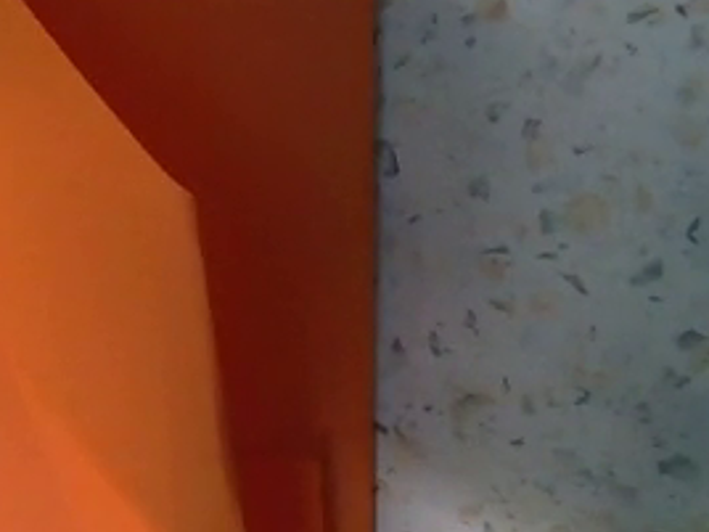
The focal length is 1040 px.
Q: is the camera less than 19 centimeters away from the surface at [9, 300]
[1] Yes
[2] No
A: 1
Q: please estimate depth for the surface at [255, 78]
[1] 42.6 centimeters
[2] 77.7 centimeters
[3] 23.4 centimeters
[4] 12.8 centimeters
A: 4
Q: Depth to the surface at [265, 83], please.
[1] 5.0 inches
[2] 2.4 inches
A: 1
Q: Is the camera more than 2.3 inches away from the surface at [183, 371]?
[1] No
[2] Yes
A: 2
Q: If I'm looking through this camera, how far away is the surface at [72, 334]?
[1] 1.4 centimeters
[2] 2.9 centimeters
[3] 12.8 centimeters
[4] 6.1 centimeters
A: 3
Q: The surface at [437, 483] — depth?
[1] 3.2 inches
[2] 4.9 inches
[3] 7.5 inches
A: 2
